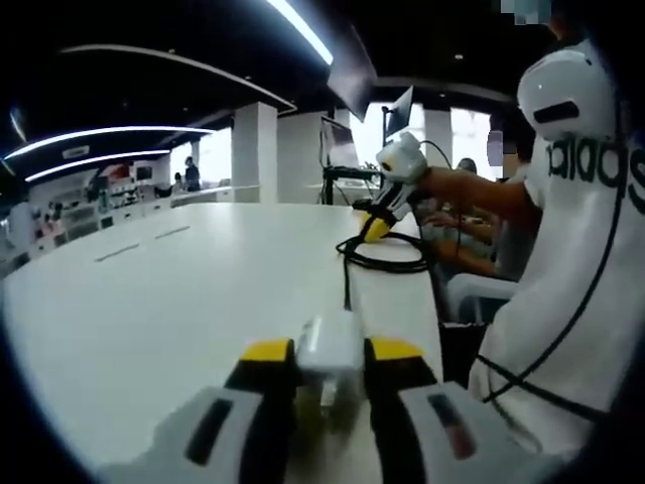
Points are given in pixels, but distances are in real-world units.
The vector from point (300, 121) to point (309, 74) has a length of 170cm.
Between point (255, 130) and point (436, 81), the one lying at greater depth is point (255, 130).
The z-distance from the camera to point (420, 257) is 29cm.
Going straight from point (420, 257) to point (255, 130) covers 462cm.
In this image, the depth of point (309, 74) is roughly 296cm.
